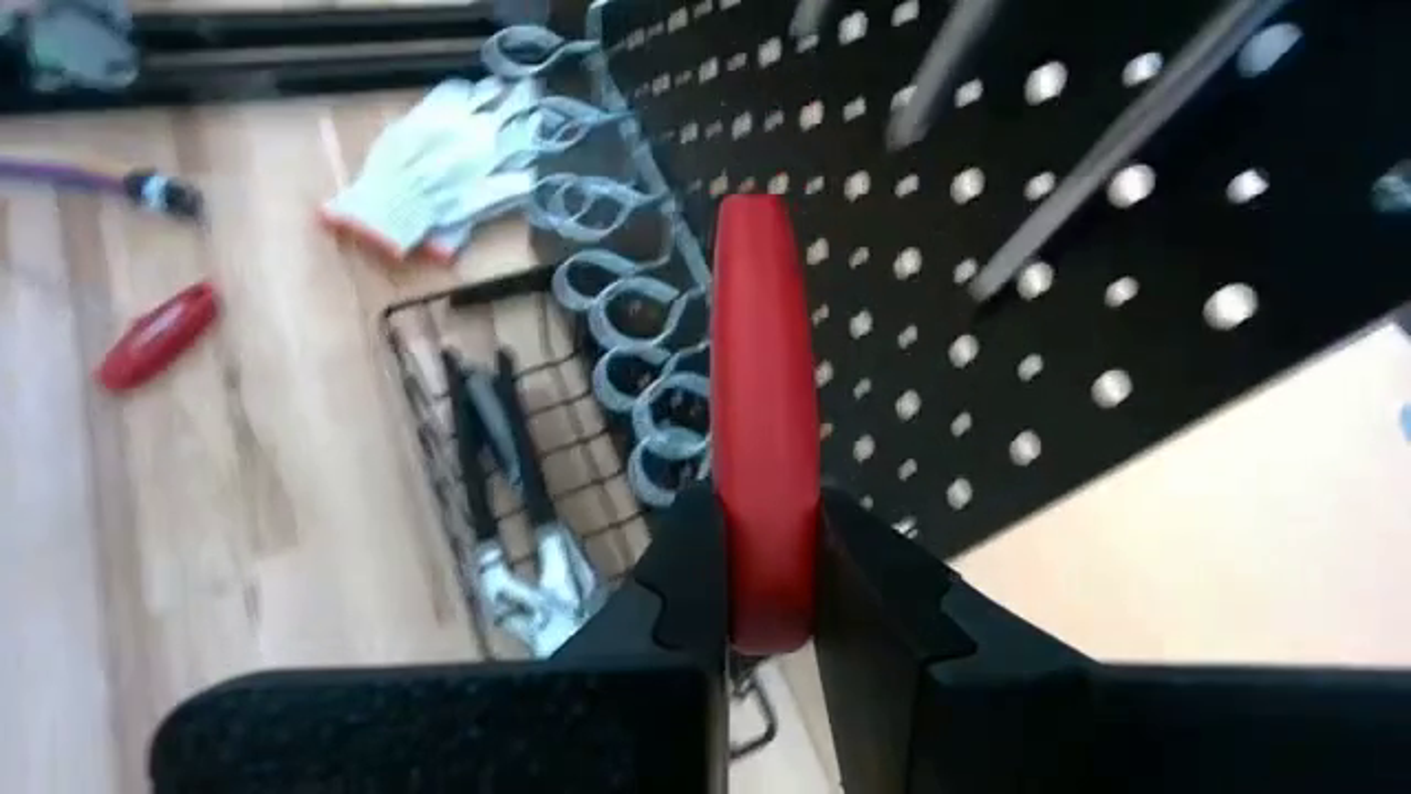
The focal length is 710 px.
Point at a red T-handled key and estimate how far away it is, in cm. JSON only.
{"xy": [164, 331], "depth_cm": 38.8}
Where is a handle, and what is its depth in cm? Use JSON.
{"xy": [761, 356], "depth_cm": 10.2}
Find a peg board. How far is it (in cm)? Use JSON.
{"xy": [986, 404], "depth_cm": 15.6}
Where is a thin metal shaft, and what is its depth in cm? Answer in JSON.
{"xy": [1114, 153], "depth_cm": 11.8}
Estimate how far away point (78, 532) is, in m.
0.344
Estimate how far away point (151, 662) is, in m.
0.326
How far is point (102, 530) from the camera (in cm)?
34.7
